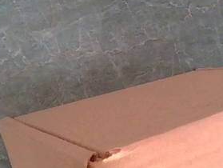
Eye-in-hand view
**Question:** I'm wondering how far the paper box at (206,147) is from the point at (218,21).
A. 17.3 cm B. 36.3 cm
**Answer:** A

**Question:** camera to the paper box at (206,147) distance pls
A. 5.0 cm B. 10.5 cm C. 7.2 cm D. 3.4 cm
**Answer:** B

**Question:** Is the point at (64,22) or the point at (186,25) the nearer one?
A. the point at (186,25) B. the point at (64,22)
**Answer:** B

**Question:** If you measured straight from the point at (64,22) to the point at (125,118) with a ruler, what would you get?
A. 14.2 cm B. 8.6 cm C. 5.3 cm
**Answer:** B

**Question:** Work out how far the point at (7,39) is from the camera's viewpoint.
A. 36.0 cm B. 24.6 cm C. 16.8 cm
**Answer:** C

